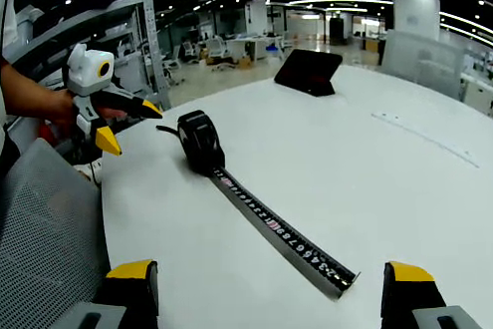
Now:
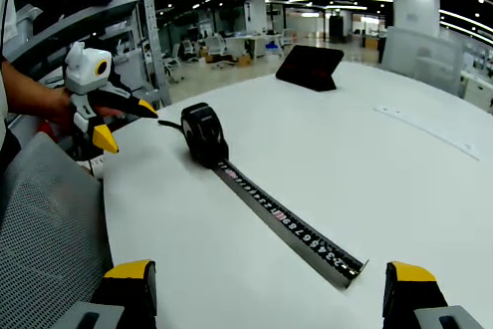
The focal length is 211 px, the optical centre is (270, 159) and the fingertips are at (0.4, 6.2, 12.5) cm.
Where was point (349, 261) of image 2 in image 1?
[341, 271]
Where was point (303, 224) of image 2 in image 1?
[297, 234]
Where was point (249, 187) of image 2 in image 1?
[244, 196]
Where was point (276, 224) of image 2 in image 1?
[270, 234]
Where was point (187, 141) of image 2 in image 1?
[184, 148]
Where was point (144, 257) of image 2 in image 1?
[146, 258]
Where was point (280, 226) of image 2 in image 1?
[274, 236]
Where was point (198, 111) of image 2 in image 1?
[194, 119]
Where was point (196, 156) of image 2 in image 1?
[192, 163]
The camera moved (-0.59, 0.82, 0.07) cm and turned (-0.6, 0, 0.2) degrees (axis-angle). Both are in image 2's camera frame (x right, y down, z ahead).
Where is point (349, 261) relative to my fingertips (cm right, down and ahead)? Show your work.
In image 1: (341, 271)
Lens distortion: too large to triangulate
Estimated depth ≈ 16.4 cm
Right of the camera ≈ 7.0 cm
Down from the camera ≈ 9.1 cm
Offset = (right, down, depth) - fingertips = (7.0, 9.1, 16.4) - (0.4, 6.2, 12.5) = (6.6, 2.9, 3.9) cm
If I closed now, would that point be between the fingertips? no
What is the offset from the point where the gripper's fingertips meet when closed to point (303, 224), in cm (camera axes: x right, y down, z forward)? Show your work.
In image 1: (297, 234)
Lens distortion: small
With the camera's turn undone = (297, 234) rotated by (0.6, 0, -0.2) degrees = (297, 231)
Shift in y = 231 - 224 = 7 px, too small to triangulate
Estimated depth ≈ 20.6 cm
Right of the camera ≈ 3.3 cm
Down from the camera ≈ 6.6 cm
Offset = (right, down, depth) - fingertips = (3.3, 6.6, 20.6) - (0.4, 6.2, 12.5) = (2.9, 0.4, 8.1) cm
If I closed now, would that point be between the fingertips? no
